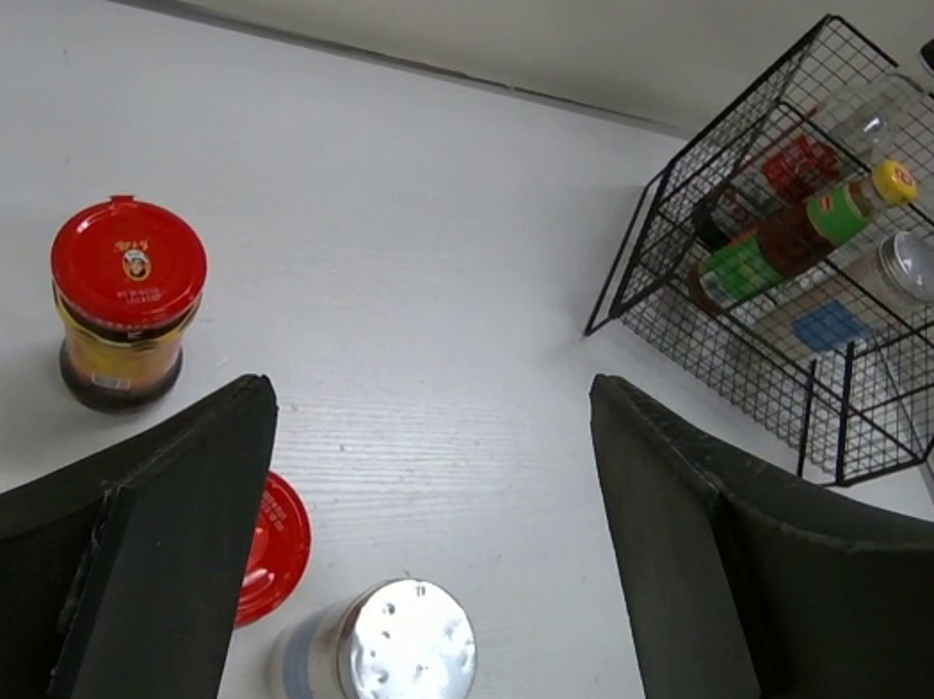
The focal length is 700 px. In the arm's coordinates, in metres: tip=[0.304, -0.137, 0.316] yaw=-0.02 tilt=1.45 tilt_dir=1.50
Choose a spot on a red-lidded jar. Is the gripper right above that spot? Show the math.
Red-lidded jar: pixel (127, 258)
Where the gripper would land: (268, 555)
Error right in the image ≈ -0.081 m
Error up in the image ≈ 0.121 m
Image right, in the arm's axes = (cos(yaw), sin(yaw)) = (cos(-0.02), sin(-0.02)) = (1.000, -0.020)
Image up, in the arm's axes = (-sin(yaw), cos(yaw)) = (0.020, 1.000)
Move = error right · image right + error up · image up = -0.081 · (1.000, -0.020) + 0.121 · (0.020, 1.000) = (-0.079, 0.123) m
Target = tip + move = (0.304, -0.137) + (-0.079, 0.123) = (0.225, -0.014) m
Distance to move = √((-0.079)² + 0.123²) = 0.146 m
Lined up (within 0.02 m)? 0.146 ≥ 0.02, so no
